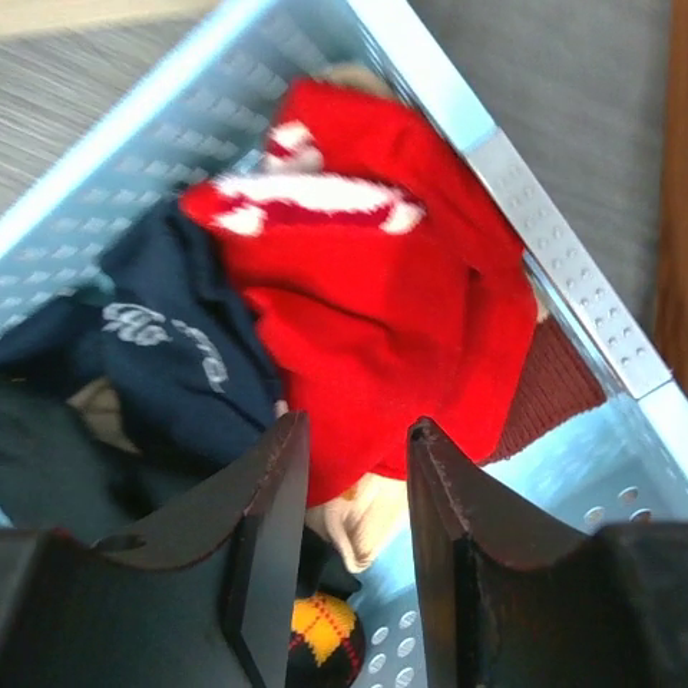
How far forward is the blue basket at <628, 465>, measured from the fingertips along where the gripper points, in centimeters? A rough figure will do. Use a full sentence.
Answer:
Projected onto the approach axis, the distance from the fingertips to the blue basket at <628, 465> comes to 4cm.
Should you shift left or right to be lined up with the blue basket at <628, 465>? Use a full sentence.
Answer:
Aligning the TCP with the blue basket at <628, 465> requires a shift to the right.
